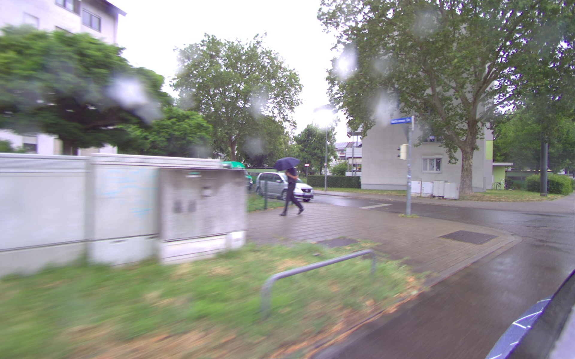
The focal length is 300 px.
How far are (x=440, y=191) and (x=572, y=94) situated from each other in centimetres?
800

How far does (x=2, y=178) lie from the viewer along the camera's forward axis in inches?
146

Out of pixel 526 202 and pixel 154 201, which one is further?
pixel 526 202

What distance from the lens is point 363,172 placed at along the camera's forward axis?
30203 millimetres

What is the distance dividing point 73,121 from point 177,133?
8.50 meters

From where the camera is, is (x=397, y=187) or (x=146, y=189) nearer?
(x=146, y=189)

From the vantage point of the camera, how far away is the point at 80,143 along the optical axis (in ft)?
27.3

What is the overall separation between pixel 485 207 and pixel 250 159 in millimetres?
44739

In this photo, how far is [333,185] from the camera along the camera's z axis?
1237 inches

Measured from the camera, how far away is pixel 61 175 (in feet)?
13.4

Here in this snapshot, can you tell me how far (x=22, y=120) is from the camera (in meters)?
6.99

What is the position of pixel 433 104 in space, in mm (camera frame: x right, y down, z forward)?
(11549, -5271, 22864)

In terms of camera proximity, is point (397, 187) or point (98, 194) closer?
point (98, 194)

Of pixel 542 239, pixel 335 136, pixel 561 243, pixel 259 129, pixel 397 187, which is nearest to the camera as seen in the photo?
pixel 561 243

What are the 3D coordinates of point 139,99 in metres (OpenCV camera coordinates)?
(-3.82, -1.95, 7.85)

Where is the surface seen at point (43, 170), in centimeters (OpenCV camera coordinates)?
(-320, -7, 396)

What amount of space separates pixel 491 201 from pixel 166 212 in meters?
19.3

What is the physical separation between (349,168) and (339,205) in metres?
24.3

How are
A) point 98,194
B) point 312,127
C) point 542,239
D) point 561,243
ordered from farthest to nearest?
1. point 312,127
2. point 542,239
3. point 561,243
4. point 98,194

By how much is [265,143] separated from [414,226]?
102 ft

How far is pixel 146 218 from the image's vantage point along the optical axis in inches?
185

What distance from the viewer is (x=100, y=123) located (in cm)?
837

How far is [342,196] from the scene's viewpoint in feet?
71.7
